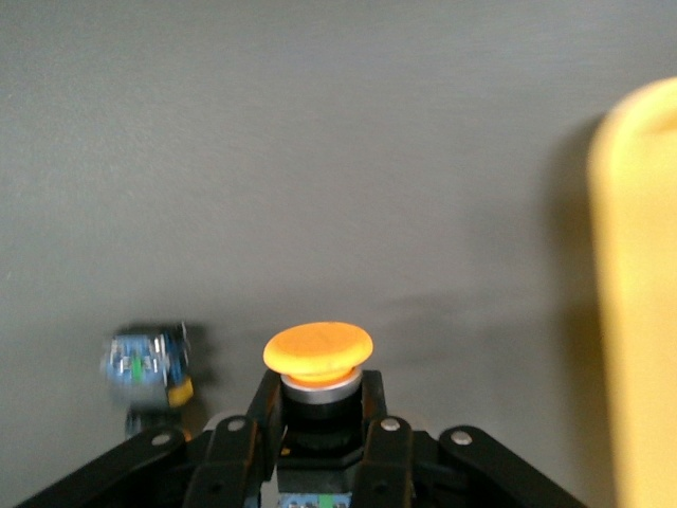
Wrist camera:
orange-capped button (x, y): column 316, row 355
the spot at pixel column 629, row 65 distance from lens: 8.2 in
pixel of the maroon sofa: not in frame
